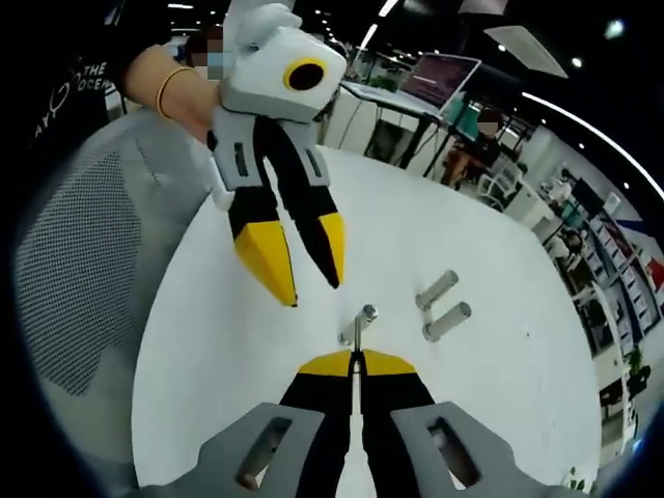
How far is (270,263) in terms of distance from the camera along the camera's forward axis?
0.341ft

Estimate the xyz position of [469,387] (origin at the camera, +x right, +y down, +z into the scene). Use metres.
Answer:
(0.155, 0.167, 0.206)

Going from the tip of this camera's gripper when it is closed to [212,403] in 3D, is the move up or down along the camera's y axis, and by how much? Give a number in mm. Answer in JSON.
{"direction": "down", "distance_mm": 63}

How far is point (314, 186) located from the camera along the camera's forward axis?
0.472ft

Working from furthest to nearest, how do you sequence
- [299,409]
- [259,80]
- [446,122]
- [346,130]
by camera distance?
[346,130] > [446,122] > [259,80] > [299,409]

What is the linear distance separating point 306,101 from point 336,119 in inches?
78.17

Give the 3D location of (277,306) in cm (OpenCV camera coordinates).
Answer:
(-6.9, 5.3, 21.1)

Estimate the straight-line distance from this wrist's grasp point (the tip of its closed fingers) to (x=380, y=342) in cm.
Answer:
10.5

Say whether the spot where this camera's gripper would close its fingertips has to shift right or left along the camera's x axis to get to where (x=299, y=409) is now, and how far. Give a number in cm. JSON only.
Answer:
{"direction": "left", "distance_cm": 1.8}

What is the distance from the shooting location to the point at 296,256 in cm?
26.0

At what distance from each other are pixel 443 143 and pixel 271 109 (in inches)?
72.39

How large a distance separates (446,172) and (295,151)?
224.5 cm

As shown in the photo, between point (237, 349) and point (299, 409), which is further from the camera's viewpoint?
point (237, 349)

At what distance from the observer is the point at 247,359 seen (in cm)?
16.6

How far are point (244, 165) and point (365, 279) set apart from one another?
0.656ft

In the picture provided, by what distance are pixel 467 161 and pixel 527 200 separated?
162.3 centimetres

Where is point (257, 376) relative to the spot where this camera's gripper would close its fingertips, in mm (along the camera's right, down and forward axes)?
(-80, 44, 34)

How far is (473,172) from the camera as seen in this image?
183.4 centimetres

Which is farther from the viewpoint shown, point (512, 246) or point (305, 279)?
point (512, 246)

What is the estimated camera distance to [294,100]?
0.386ft

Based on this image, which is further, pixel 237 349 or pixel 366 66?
pixel 366 66

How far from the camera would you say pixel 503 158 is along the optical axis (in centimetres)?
237.4

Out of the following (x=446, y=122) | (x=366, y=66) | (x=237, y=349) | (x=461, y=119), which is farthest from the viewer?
(x=366, y=66)

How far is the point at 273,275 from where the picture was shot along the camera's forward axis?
0.10 metres

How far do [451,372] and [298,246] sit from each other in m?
0.25

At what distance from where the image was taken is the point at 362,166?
0.49m

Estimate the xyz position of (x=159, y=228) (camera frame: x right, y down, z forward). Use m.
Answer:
(-0.259, -0.035, 0.223)
